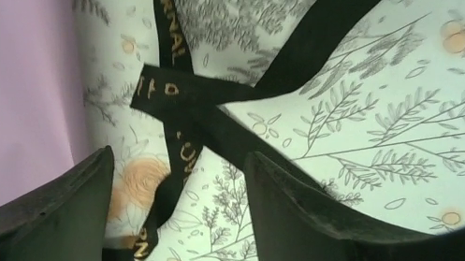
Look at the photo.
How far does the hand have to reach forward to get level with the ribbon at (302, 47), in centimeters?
7.4
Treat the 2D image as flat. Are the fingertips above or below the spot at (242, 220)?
above
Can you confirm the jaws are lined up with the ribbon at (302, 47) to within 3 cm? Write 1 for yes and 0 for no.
0
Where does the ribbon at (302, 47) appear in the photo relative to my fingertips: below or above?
above
